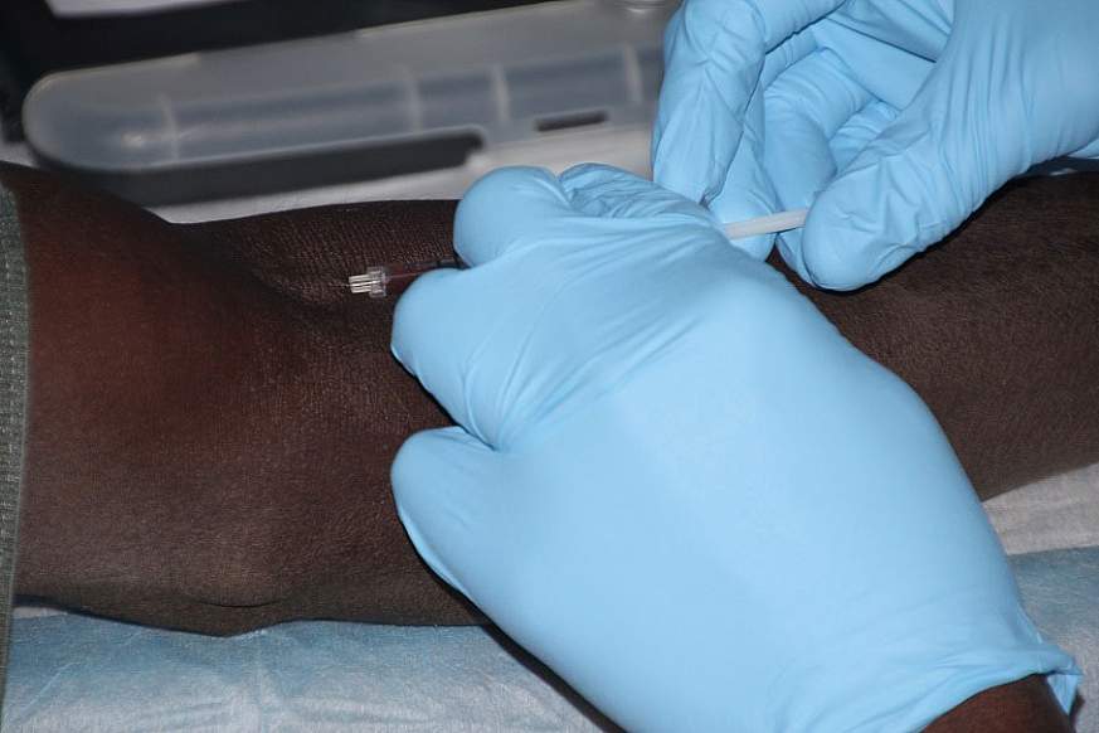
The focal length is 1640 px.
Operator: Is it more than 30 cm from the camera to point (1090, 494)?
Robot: yep
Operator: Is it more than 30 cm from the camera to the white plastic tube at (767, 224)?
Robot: yep
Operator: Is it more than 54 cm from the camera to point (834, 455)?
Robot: nope
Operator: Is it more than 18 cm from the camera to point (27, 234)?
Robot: yep
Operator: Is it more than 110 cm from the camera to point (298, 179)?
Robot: nope
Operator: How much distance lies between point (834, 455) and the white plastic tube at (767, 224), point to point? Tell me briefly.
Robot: The Euclidean distance from point (834, 455) to the white plastic tube at (767, 224) measures 8 cm.
